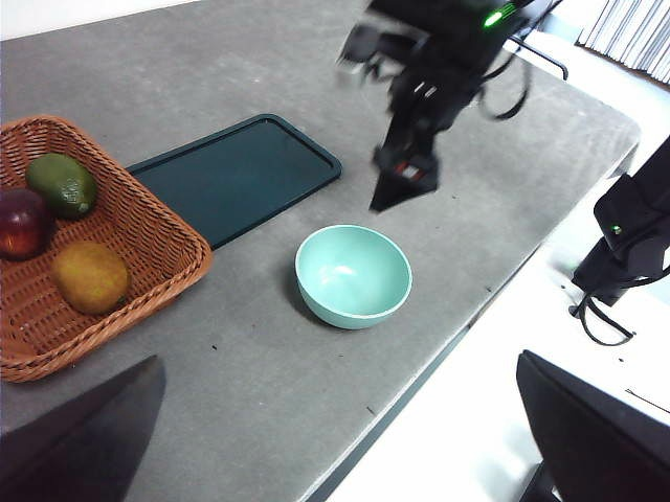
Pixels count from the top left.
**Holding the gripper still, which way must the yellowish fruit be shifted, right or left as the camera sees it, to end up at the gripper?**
right

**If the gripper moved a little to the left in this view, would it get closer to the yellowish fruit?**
yes

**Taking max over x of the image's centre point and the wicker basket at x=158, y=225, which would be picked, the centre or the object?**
the centre

